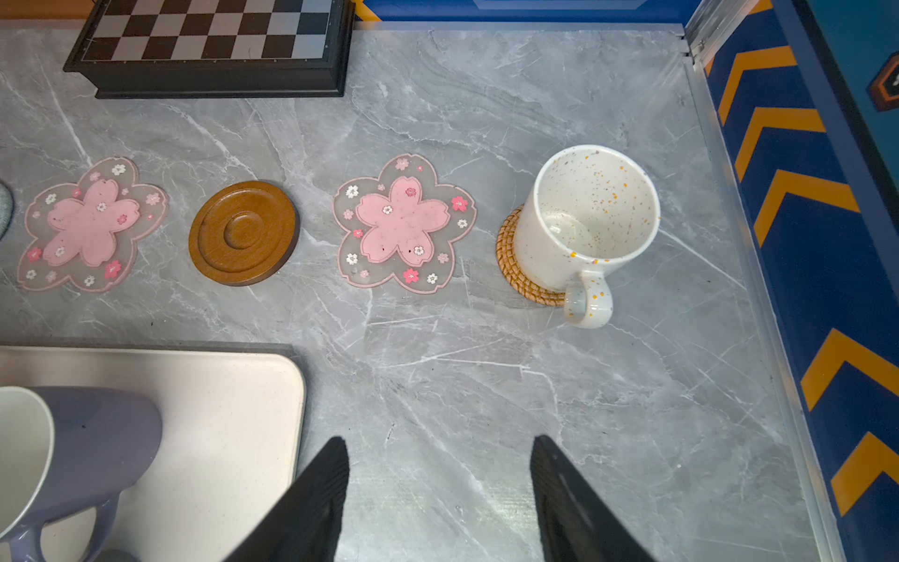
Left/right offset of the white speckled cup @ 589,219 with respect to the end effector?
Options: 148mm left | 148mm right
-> 148mm right
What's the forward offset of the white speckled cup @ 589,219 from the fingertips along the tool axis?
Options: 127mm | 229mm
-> 229mm
